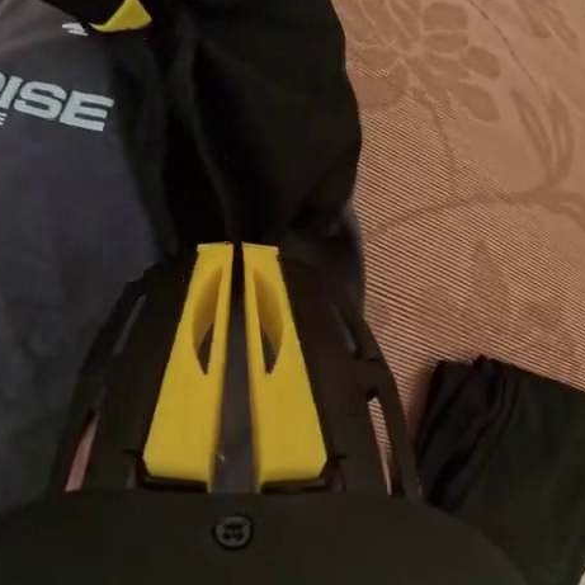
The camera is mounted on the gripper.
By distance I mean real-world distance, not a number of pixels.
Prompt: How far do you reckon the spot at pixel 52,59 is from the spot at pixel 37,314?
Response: Roughly 16.6 cm.

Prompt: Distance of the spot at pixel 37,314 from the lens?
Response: Looks like 16.1 cm.

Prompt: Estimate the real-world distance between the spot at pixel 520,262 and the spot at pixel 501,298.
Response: Just about 3.7 cm.

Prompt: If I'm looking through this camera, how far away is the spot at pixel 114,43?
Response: 17.2 cm.

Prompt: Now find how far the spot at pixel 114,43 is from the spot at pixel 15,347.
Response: roughly 20.0 cm

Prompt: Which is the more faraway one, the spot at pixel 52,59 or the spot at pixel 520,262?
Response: The spot at pixel 520,262 is deeper.

